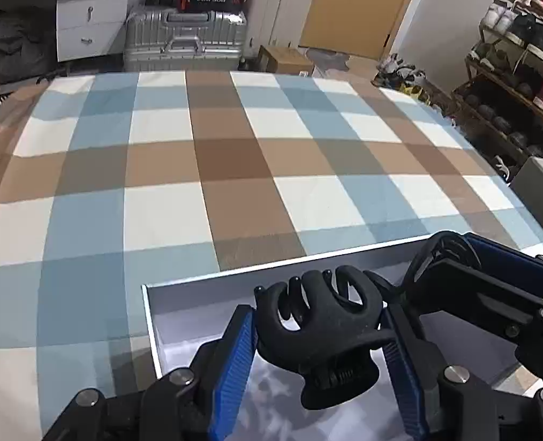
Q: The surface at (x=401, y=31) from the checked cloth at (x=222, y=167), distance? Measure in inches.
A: approx 92.2 in
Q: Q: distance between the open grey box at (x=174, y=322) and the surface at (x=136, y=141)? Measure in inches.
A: 7.9 in or so.
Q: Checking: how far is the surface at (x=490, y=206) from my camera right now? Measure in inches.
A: 13.2 in or so.
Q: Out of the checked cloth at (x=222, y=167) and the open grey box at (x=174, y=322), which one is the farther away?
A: I think the checked cloth.
